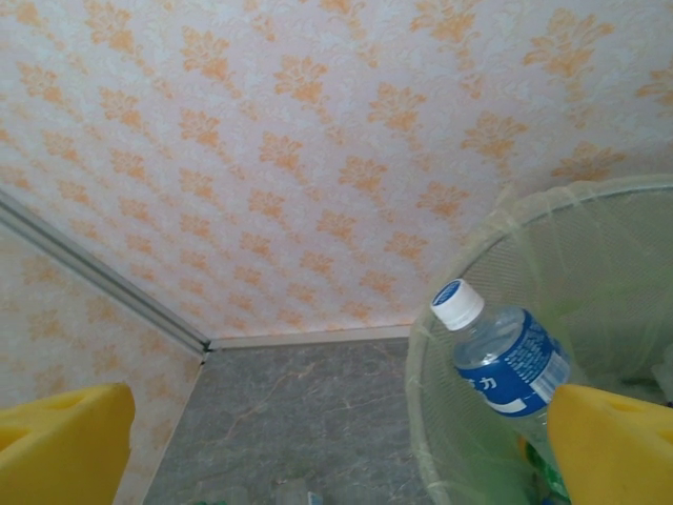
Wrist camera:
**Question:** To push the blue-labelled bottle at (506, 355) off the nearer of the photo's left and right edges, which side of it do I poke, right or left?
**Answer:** left

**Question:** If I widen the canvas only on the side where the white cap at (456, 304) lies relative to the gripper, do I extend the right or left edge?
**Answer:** right

